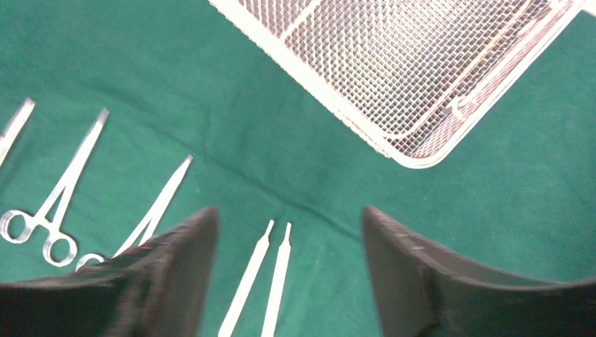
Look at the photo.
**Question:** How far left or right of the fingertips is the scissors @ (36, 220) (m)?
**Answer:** 0.254 meters to the left

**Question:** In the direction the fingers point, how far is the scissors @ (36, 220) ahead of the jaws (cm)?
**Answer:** Approx. 7.3 centimeters

